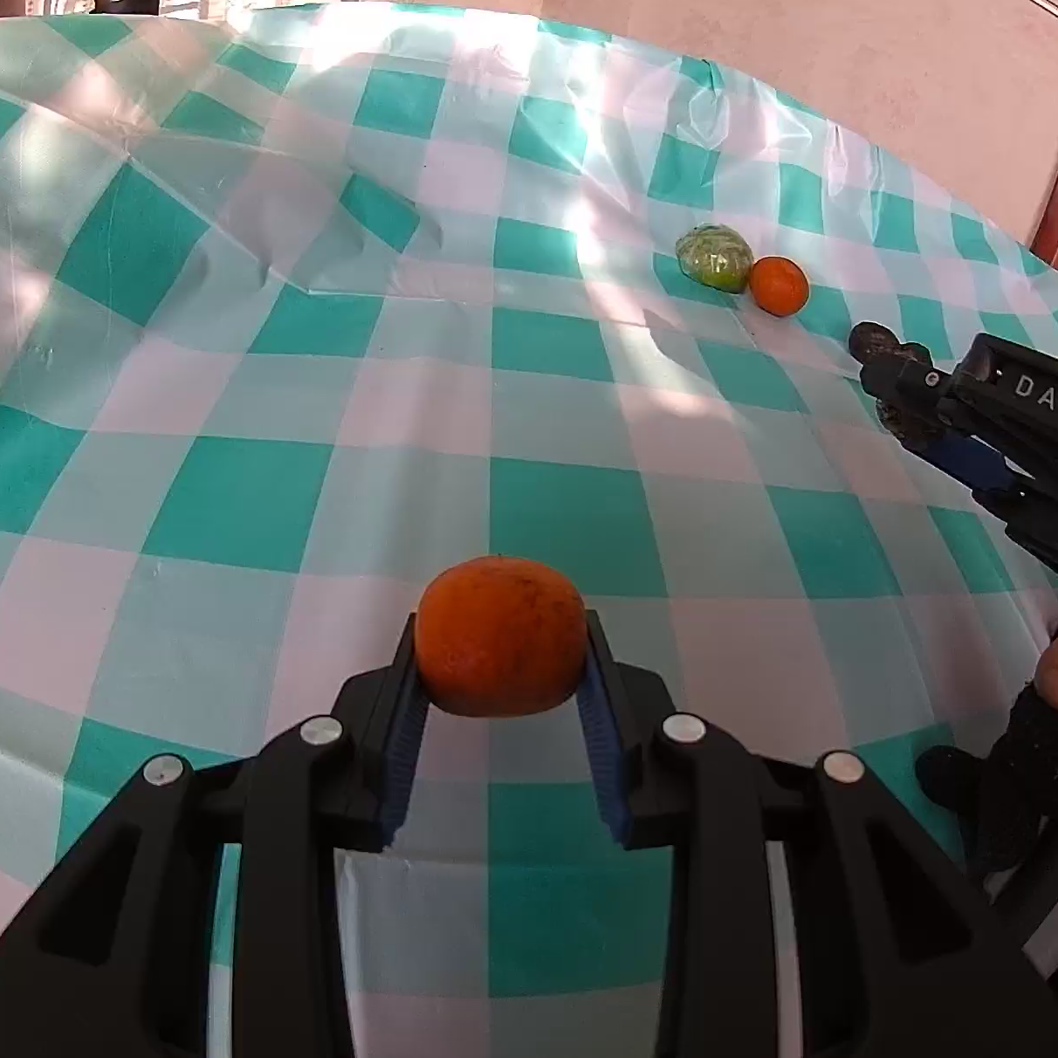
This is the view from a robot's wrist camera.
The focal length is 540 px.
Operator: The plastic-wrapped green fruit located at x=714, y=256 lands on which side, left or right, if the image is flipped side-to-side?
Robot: Left.
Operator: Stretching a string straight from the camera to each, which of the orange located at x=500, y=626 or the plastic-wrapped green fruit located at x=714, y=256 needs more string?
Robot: The plastic-wrapped green fruit.
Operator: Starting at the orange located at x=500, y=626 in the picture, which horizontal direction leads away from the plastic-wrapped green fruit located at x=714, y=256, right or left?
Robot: Left.
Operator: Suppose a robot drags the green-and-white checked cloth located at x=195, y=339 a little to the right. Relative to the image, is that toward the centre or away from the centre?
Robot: Toward the centre.
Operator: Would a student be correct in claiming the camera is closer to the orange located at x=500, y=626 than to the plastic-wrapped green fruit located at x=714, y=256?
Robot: Yes.
